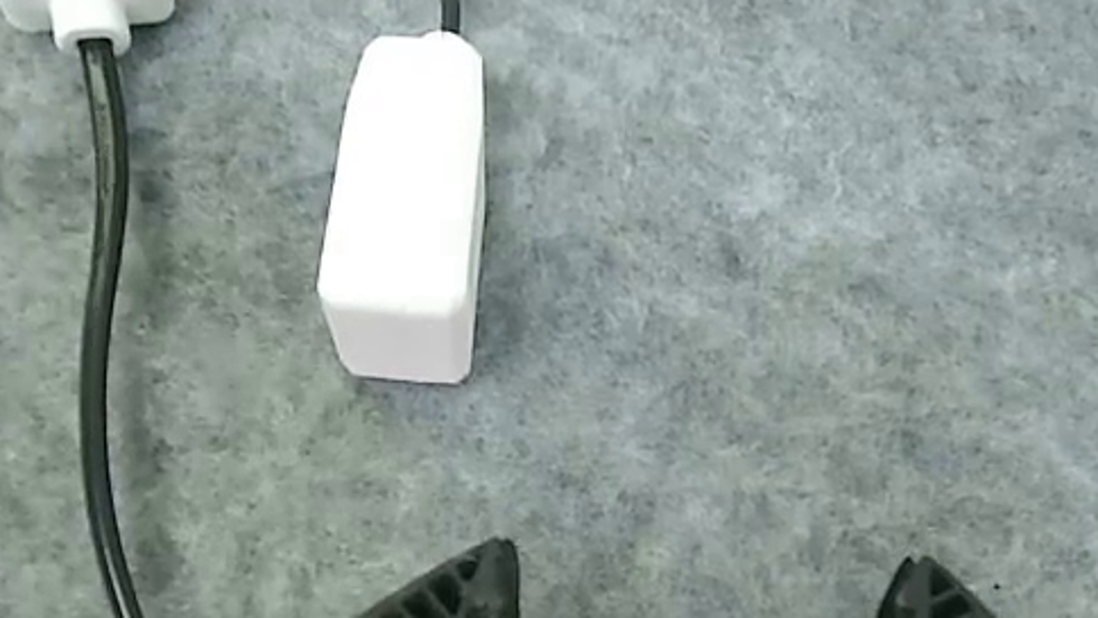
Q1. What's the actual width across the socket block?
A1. 2.3 cm

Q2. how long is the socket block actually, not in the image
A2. 5.6 cm

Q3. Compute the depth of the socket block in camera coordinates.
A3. 15.3 cm

